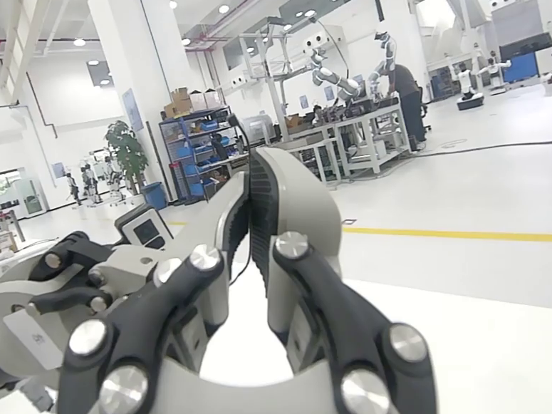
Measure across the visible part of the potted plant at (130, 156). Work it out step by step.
True size ≈ 103.0 cm
Edges: (112, 123), (143, 180)
Size in the image = √((143 - 112)² + (180 - 123)²) = 65 px
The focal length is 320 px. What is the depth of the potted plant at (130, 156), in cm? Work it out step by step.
Depth = focal length × true size / size in the image = 320 × 103.0 / 65 = 507.1 cm
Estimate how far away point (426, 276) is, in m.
1.761
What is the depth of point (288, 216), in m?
0.111
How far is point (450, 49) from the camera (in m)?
6.341
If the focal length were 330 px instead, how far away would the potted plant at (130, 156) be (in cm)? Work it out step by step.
Depth = focal length × true size / size in the image = 330 × 103.0 / 65 = 522.9 cm
